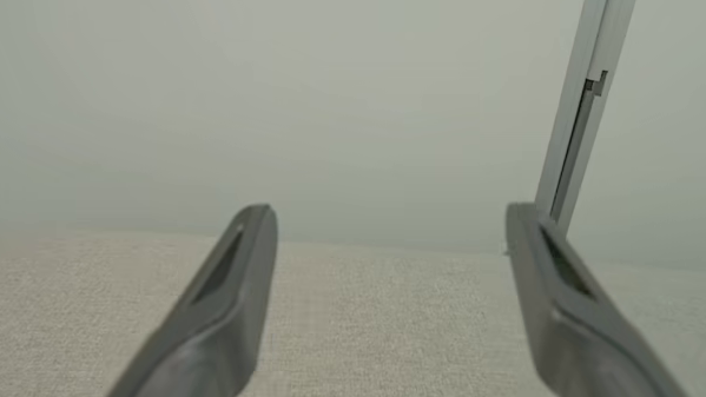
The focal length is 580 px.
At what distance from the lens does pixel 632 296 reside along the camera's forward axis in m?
0.466

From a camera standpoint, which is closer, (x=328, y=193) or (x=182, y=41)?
(x=182, y=41)

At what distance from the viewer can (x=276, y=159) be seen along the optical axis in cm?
75.8

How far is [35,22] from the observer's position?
0.675 metres

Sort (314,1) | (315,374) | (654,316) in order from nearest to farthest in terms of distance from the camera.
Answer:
1. (315,374)
2. (654,316)
3. (314,1)

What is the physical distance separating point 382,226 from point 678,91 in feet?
1.462

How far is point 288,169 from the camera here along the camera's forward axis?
76.2 centimetres

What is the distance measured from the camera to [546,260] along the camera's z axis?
86mm

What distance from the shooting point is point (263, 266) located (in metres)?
0.096

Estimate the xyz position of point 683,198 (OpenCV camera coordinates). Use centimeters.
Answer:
(48.4, 0.0, 81.6)

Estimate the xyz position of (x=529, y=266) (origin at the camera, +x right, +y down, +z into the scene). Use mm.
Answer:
(27, 10, 89)

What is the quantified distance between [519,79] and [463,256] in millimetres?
320

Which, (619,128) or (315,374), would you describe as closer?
(315,374)

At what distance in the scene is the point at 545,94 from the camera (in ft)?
2.424

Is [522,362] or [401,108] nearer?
[522,362]

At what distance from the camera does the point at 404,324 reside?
0.394 metres

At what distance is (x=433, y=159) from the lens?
0.768m

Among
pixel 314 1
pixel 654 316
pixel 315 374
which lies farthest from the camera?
pixel 314 1

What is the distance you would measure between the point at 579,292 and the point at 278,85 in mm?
669

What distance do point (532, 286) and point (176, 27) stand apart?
2.220ft

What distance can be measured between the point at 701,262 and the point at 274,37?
71.7 centimetres

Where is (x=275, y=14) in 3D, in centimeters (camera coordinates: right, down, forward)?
(-9.2, -21.8, 68.4)

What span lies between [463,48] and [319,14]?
0.181 m
